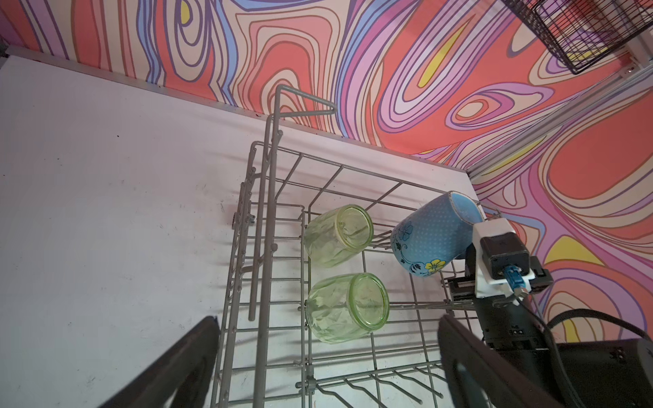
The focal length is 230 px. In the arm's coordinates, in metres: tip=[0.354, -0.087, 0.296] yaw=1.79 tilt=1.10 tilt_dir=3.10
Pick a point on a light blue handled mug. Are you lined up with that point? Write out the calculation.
Light blue handled mug: pixel (432, 237)
Where the gripper would land, going straight down: (232, 350)
Error right in the image ≈ 0.196 m
Error up in the image ≈ 0.111 m
Image right, in the arm's axes = (cos(yaw), sin(yaw)) = (cos(1.79), sin(1.79)) = (-0.217, 0.976)
Image up, in the arm's axes = (-sin(yaw), cos(yaw)) = (-0.976, -0.217)
Move = error right × image right + error up × image up = 0.196 × (-0.217, 0.976) + 0.111 × (-0.976, -0.217) = (-0.151, 0.167) m
New position = tip + move = (0.354, -0.087) + (-0.151, 0.167) = (0.203, 0.080) m
Length of the move = √((-0.151)² + 0.167²) = 0.225 m
Lined up (within 0.02 m)? 0.225 ≥ 0.02, so no
